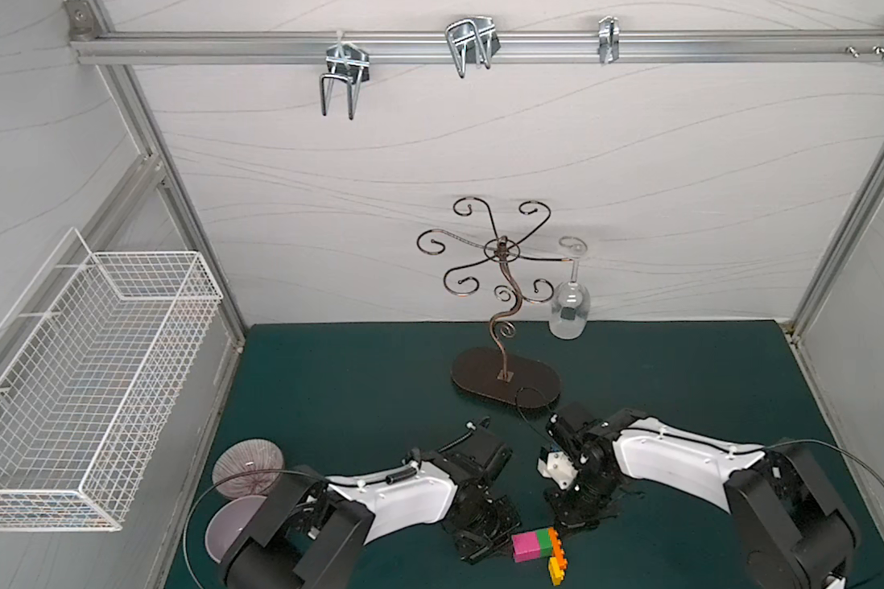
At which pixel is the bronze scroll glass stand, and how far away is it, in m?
(492, 374), 1.129 m
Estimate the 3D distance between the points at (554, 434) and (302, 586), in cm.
43.4
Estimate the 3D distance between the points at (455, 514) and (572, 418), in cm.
21.7
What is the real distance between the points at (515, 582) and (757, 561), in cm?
44.1
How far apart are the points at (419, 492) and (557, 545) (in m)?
0.36
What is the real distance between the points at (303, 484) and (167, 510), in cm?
64.7
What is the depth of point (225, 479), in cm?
49.8
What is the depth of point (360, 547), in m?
0.51
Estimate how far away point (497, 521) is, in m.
0.83
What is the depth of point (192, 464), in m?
1.08
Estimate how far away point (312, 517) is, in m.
0.55
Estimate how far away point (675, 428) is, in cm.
68.6
